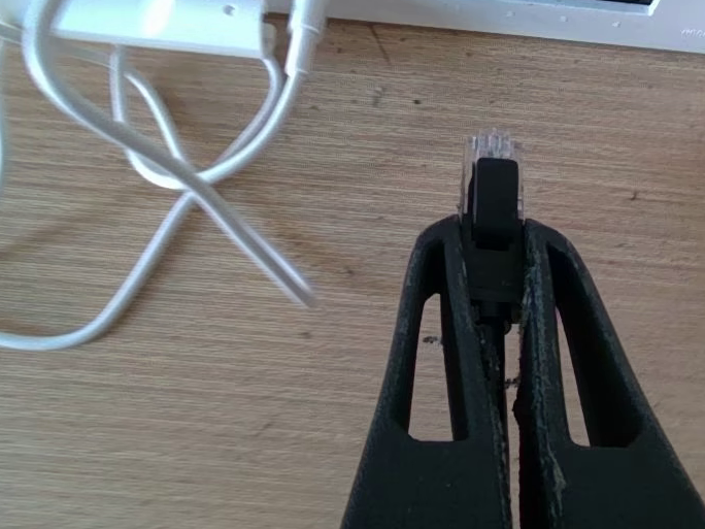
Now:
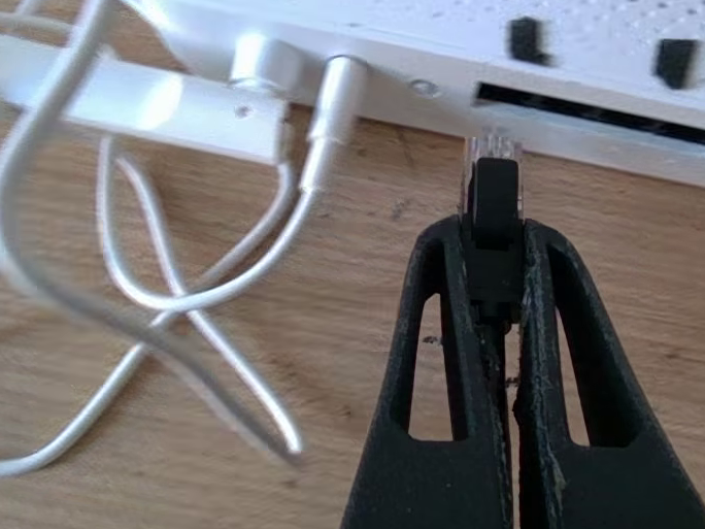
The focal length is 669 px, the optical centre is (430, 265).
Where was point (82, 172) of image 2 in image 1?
[99, 92]
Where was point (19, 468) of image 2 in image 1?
[74, 340]
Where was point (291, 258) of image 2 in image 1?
[287, 145]
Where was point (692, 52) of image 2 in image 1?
out of view
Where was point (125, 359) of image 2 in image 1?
[152, 244]
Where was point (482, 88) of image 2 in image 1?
out of view
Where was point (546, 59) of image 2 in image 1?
out of view
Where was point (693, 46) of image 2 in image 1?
out of view
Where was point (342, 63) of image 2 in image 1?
out of view
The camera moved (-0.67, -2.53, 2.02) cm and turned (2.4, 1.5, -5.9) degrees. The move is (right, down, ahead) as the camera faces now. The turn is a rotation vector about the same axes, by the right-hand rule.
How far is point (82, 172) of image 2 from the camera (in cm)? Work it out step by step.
Match in image 1: (99, 92)
Lens distortion: small
Without the rotation = (99, 92) rotated by (-2.4, -1.5, 5.9) degrees = (99, 86)
Shift in y = 86 - 172 = -86 px
Pixels from centre = 86 - 265 = -179 px
Depth = (focal length · move down - pixels from centre · move ahead) / shift = (669 · (-2.53) - (-179) · 2.02) / (-86) = (-1692.57 - (-361.58)) / (-86) = -1330.99 / (-86) = 15.5 cm
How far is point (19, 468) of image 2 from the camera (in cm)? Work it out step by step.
Match in image 1: (74, 340)
Lens distortion: small
Without the rotation = (74, 340) rotated by (-2.4, -1.5, 5.9) degrees = (42, 331)
Shift in y = 331 - 468 = -137 px
Pixels from centre = 331 - 265 = 66 px
Depth = (focal length · move down - pixels from centre · move ahead) / shift = (669 · (-2.53) - 66 · 2.02) / (-137) = (-1692.57 - 133.32) / (-137) = -1825.89 / (-137) = 13.3 cm
